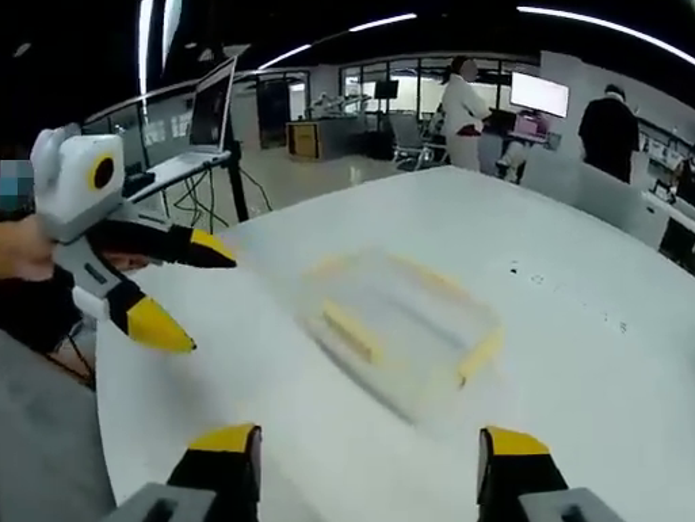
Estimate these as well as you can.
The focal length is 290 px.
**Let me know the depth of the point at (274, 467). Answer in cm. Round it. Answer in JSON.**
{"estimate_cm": 18}

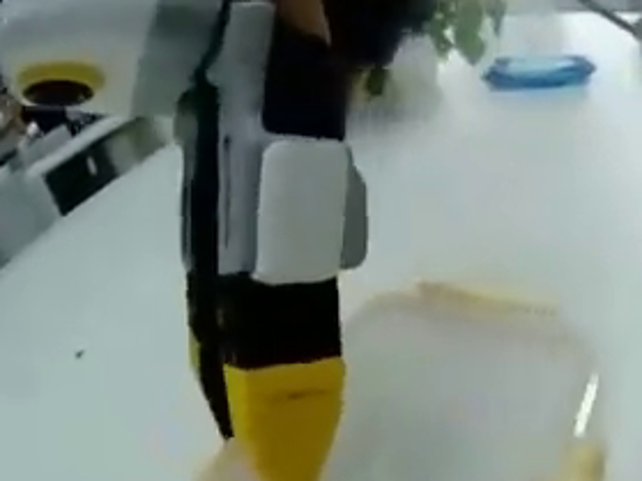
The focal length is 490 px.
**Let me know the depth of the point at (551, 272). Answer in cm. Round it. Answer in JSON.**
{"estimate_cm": 29}

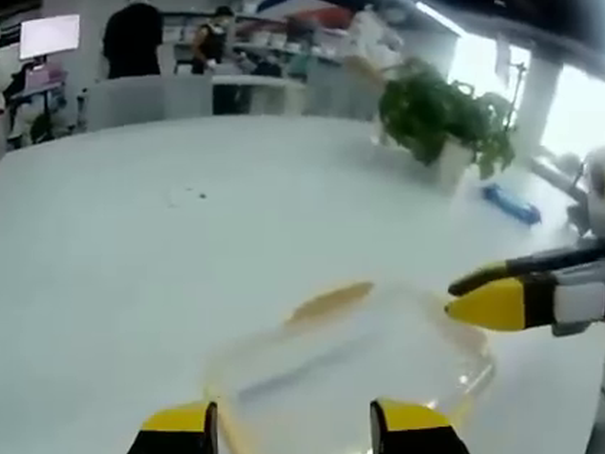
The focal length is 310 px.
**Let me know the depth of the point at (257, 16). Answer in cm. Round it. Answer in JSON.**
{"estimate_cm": 382}

